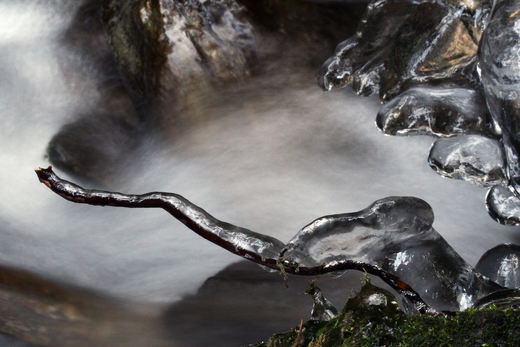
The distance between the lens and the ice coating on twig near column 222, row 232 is 44.5 cm.
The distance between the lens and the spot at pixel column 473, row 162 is 51.8 cm.
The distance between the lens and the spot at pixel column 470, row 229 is 59.2 cm.
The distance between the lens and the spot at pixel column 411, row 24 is 59.4 cm.
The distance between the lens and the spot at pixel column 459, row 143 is 53.0 cm.
